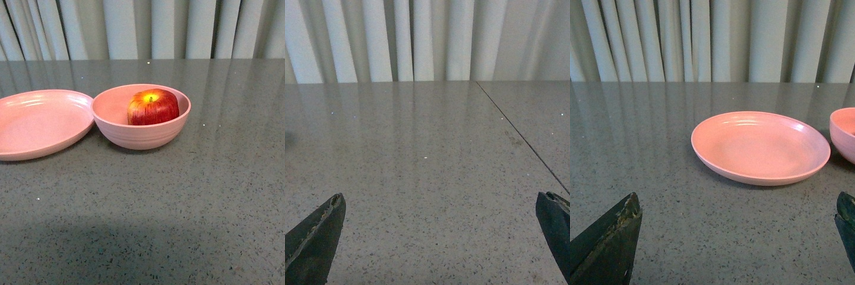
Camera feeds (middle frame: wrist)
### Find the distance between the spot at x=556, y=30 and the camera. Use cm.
~70 cm.

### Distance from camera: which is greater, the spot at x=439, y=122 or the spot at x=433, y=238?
The spot at x=439, y=122.

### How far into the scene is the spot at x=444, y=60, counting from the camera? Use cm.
~72 cm.

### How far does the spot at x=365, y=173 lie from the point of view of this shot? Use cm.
~31 cm.

